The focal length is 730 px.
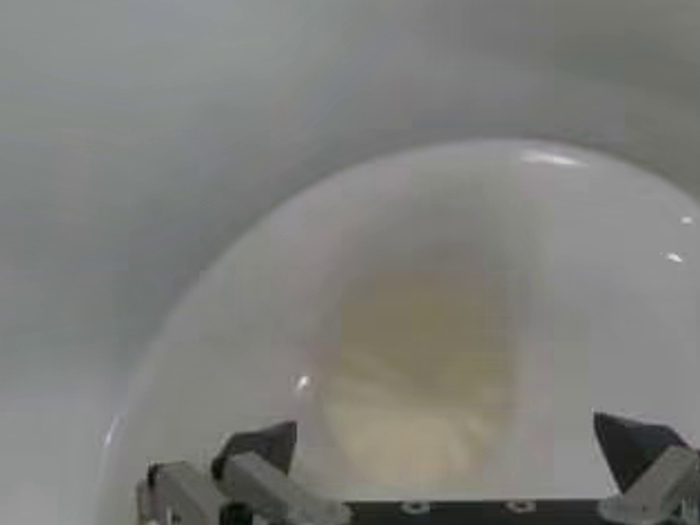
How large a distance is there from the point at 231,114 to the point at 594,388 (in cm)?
19.1

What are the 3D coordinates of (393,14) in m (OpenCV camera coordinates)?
(0.018, -0.102, 0.301)

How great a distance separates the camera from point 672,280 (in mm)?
303

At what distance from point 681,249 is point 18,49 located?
0.912ft

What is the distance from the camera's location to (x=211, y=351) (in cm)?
28.2

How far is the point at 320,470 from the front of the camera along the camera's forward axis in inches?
11.78

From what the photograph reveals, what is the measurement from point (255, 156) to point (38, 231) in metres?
0.088

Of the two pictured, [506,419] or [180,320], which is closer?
[180,320]

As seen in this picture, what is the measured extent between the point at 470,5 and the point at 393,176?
0.280 ft

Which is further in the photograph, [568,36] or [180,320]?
[568,36]

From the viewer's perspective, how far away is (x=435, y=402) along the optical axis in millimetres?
302

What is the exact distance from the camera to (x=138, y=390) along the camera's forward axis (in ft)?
0.899

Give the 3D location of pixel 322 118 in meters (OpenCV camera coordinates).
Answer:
(-0.011, -0.059, 0.300)

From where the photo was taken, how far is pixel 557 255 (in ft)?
0.984

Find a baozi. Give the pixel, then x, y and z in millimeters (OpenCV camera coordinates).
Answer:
(424, 366), at (31, 43, 301)

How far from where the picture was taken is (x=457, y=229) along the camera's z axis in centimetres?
29.2

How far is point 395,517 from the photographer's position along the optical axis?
162mm
